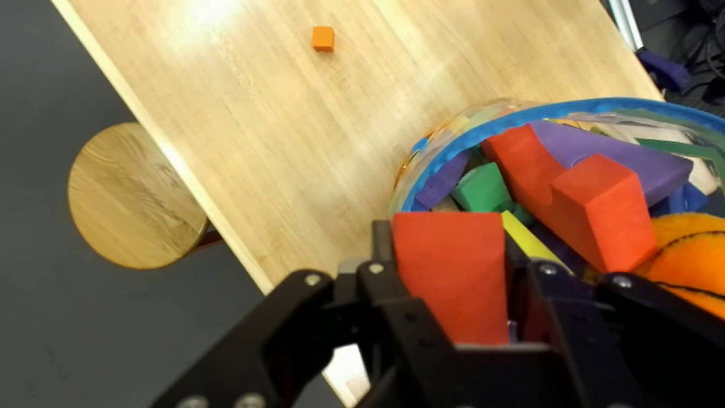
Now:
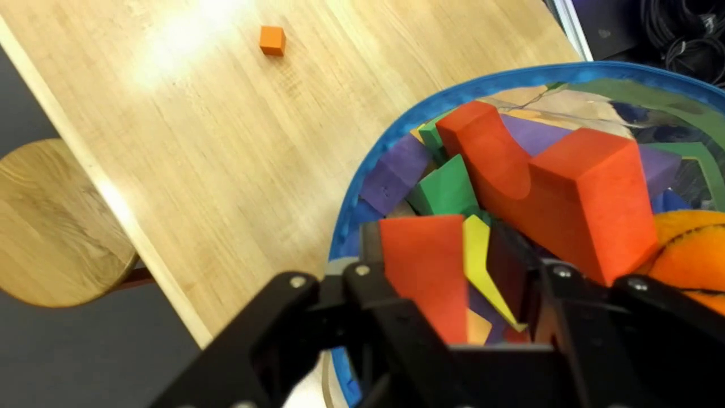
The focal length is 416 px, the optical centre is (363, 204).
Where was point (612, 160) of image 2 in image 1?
[615, 189]
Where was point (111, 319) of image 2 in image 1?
[182, 274]
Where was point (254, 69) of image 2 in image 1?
[307, 66]
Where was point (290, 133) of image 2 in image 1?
[342, 123]
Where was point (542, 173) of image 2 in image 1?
[560, 193]
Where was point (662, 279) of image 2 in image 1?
[653, 276]
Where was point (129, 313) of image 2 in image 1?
[197, 269]
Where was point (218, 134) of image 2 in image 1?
[279, 126]
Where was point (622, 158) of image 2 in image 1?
[624, 188]
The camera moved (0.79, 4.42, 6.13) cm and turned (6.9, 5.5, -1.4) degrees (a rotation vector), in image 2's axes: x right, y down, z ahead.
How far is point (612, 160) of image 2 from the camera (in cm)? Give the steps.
In image 1: (615, 189)
Lens distortion: small
With the camera's turn undone = (615, 189) rotated by (-6.9, -5.5, 1.4) degrees = (564, 244)
Shift in y = 244 − 160 = 84 px
Pixels from centre = 244 − 204 = 40 px
Depth = (focal length × move down − pixels from centre × move ahead) ÷ shift = (416 × 4.42 − 40 × 6.13) ÷ 84 = (1838.72 − 245.2) ÷ 84 = 1593.52 ÷ 84 = 19.0 cm
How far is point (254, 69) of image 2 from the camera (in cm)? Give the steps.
In image 1: (307, 66)
Lens distortion: small
With the camera's turn undone = (307, 66) rotated by (-6.9, -5.5, 1.4) degrees = (271, 116)
Shift in y = 116 − 69 = 47 px
Pixels from centre = 116 − 204 = -88 px
Depth = (focal length × move down − pixels from centre × move ahead) ÷ shift = (416 × 4.42 − (-88) × 6.13) ÷ 47 = (1838.72 − (-539.44)) ÷ 47 = 2378.16 ÷ 47 = 50.6 cm
